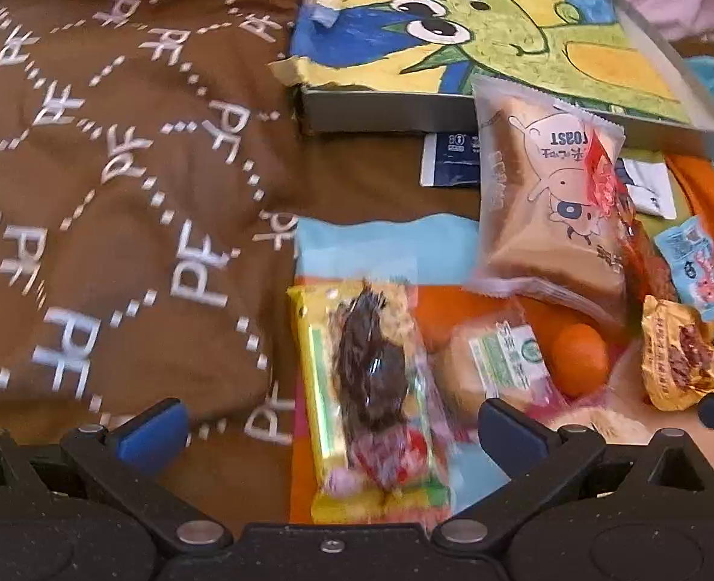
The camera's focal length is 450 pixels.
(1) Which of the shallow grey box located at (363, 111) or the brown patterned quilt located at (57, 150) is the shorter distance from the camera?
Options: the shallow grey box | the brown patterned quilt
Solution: the brown patterned quilt
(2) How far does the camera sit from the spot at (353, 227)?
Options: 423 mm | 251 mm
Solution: 251 mm
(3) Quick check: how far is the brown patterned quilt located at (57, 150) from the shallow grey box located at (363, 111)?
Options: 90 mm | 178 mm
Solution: 178 mm
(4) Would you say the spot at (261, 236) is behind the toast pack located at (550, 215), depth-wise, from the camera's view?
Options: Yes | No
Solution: Yes
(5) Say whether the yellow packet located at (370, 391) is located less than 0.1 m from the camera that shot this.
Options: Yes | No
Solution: No
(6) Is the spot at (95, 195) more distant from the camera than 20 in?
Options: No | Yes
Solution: No
